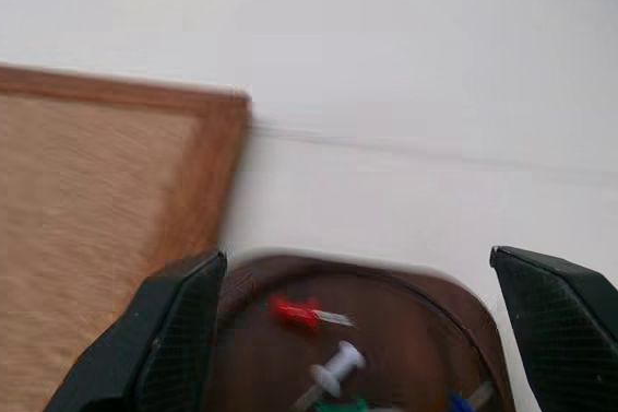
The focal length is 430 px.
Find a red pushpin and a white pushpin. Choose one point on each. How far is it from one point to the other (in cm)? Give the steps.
Red pushpin: at (306, 314), depth ≈ 14.1 cm
White pushpin: at (328, 376), depth ≈ 13.1 cm
Offset across the image ≈ 1.8 cm
Depth offset = 14.1 − 13.1 = 1.0 cm
Straight-line distance = √(offset across the image² + depth offset²) = √(1.8² + 1.0²) = 2.1 cm
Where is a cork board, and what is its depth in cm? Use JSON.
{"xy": [102, 177], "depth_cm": 16.3}
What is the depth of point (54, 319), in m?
0.122
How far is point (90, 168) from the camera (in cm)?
16.4
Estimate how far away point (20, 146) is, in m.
0.168
